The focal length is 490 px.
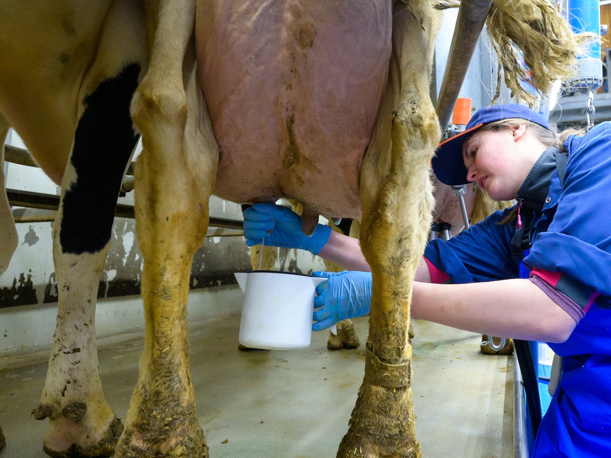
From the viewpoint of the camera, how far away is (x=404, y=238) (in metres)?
1.23

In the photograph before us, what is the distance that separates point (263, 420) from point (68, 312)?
74 cm

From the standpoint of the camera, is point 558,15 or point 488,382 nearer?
point 558,15

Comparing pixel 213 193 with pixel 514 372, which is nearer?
pixel 213 193

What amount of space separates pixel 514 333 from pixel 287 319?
577 millimetres

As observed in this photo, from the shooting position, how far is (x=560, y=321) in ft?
3.45

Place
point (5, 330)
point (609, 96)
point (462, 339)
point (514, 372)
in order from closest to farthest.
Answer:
point (514, 372) → point (5, 330) → point (462, 339) → point (609, 96)

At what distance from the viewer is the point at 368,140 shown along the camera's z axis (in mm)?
1394

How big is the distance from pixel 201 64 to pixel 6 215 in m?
1.00

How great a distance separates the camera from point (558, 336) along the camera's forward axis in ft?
3.54

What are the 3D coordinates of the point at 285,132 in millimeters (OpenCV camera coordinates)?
(-51, -260, 1343)

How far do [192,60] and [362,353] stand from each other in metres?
2.28

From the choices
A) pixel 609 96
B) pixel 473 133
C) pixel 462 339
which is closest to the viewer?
pixel 473 133

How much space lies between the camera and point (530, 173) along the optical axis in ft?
4.49

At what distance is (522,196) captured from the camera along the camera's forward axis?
1394 mm

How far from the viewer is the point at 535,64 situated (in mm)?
1280

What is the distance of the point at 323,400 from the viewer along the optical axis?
2.05 metres

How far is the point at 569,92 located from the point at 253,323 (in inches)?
55.9

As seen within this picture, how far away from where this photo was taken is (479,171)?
157cm

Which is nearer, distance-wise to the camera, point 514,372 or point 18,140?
point 514,372

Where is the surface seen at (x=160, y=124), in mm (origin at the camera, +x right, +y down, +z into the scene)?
(-321, -233, 1146)

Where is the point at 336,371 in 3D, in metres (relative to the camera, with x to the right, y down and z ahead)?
(0.17, 0.74, 2.58)

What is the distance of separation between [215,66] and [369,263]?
64 cm
